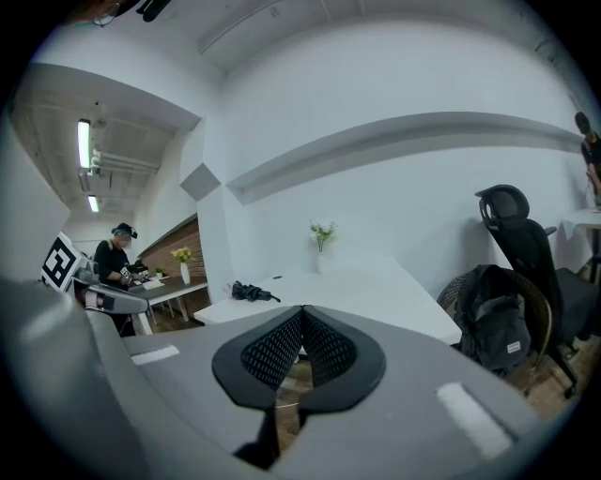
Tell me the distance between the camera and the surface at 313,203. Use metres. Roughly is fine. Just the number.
0.84
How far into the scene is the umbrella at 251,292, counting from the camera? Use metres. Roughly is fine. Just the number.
0.54
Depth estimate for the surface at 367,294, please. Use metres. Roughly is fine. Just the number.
0.42
